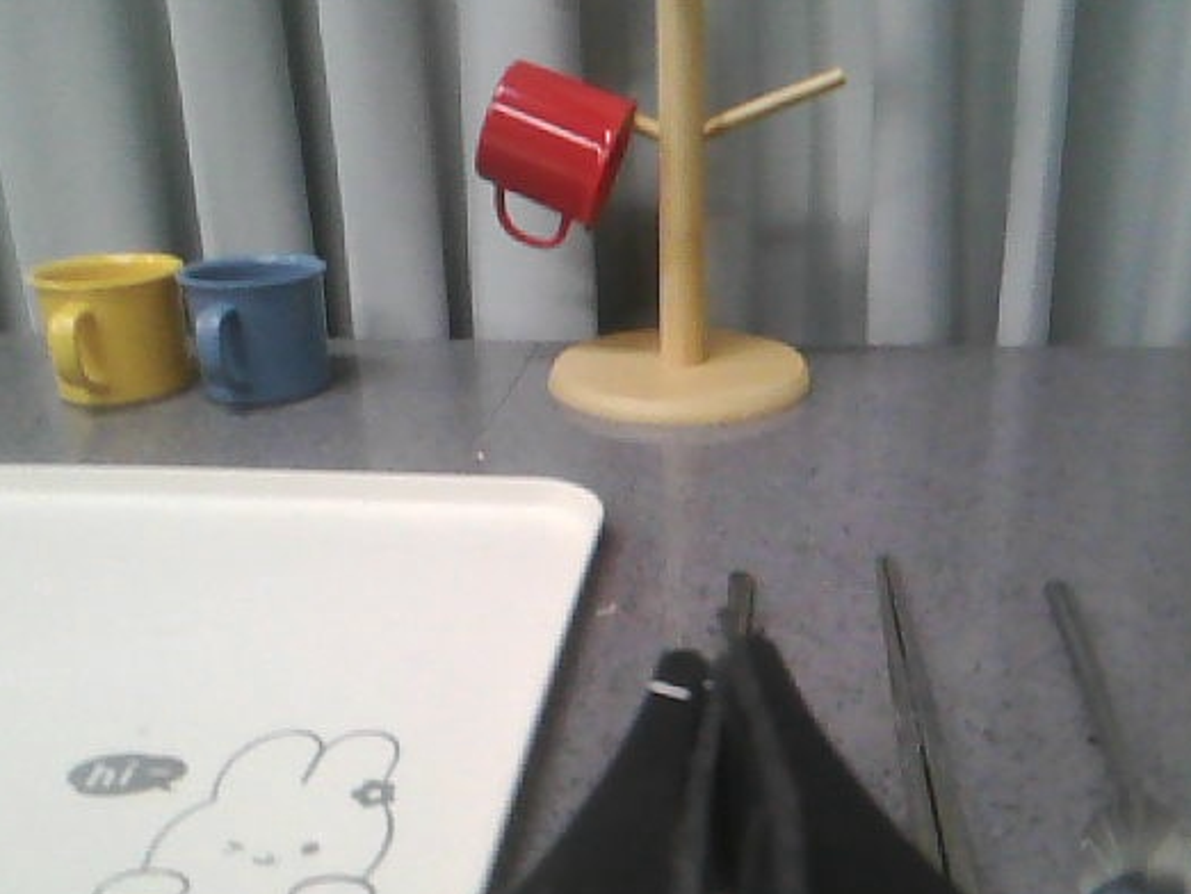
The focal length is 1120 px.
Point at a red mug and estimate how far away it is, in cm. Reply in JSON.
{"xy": [555, 131], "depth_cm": 59.1}
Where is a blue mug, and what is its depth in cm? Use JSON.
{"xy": [256, 306], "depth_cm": 59.9}
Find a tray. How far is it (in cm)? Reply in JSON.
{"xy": [265, 683], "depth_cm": 35.4}
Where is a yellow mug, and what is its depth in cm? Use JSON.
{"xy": [112, 306], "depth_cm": 59.5}
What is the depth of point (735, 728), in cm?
9.3
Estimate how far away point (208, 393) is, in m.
0.620
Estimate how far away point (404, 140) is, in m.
0.716
